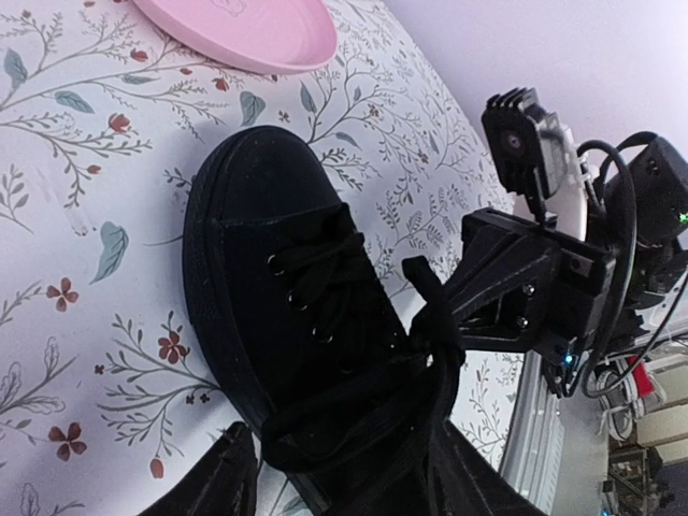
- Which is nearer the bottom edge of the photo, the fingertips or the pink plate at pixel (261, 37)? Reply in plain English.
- The fingertips are closer to the bottom edge than the pink plate at pixel (261, 37).
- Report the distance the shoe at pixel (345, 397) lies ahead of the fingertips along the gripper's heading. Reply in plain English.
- The gripper's remaining advance to be level with the shoe at pixel (345, 397) is 3.1 cm.
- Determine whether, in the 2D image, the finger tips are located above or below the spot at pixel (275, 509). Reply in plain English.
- The finger tips appear above the spot at pixel (275, 509) in the 2D image.
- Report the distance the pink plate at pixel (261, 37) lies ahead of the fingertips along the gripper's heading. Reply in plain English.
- The gripper's remaining advance to be level with the pink plate at pixel (261, 37) is 23.0 cm.
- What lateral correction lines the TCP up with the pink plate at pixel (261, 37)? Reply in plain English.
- Centering the tool tip on the pink plate at pixel (261, 37) calls for a sideways translation of 6.2 cm left.
